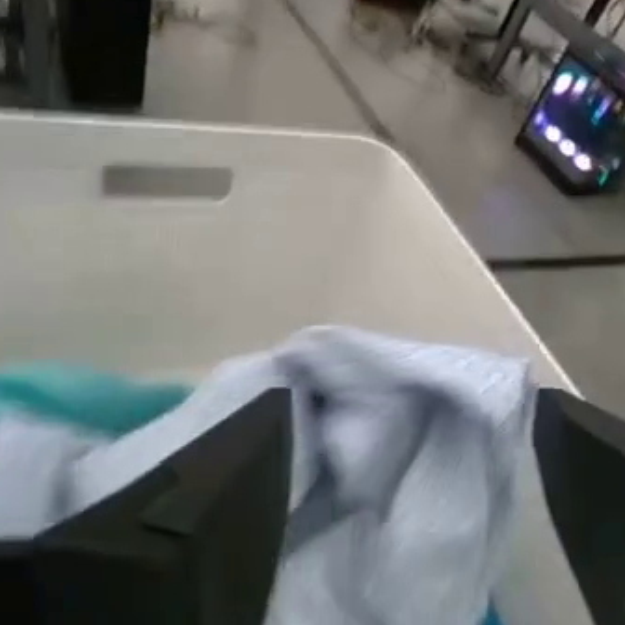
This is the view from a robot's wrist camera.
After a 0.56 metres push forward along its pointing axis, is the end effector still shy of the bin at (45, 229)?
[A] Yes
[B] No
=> [B]
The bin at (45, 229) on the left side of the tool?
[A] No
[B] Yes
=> [B]
